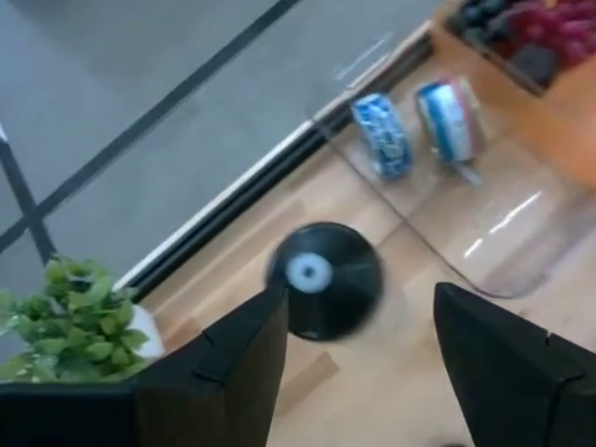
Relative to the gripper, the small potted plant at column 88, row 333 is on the left.
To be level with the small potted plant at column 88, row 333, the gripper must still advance 7.6 inches.
